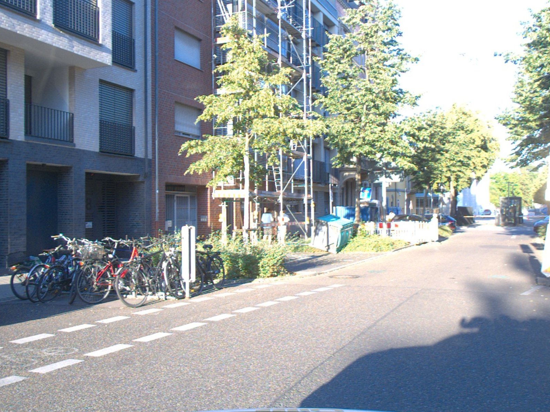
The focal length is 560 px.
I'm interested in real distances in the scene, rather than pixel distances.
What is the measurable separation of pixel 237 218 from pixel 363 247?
6.20 metres

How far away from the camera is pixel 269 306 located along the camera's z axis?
938 centimetres

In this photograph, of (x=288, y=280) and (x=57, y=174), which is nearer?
(x=288, y=280)

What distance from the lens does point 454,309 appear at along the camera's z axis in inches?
342

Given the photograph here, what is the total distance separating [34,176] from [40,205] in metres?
0.82

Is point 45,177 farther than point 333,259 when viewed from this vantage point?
No

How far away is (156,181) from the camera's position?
2000 cm

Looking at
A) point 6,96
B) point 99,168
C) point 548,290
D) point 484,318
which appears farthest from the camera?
point 99,168

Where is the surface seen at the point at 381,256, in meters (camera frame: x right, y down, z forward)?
(3.88, 1.77, 20.36)

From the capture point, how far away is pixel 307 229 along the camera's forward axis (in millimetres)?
28111

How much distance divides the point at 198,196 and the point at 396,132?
8696 millimetres

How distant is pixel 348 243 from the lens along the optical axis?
2339 cm

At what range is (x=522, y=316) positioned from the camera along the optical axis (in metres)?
8.00

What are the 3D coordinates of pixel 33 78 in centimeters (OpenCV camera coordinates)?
(-749, -378, 1717)

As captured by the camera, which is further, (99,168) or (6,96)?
(99,168)

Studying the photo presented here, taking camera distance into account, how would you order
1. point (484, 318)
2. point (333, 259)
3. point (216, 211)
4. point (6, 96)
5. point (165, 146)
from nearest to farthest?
point (484, 318)
point (6, 96)
point (333, 259)
point (165, 146)
point (216, 211)

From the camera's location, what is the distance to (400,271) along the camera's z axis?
14.9 metres

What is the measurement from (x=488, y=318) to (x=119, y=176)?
14.8 meters

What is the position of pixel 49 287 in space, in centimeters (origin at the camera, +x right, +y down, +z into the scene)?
(-427, 148, 1050)

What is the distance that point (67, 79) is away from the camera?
1670 centimetres

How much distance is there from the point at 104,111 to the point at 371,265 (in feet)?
31.7

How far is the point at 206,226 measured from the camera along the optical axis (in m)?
23.6

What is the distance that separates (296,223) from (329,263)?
9.34 metres
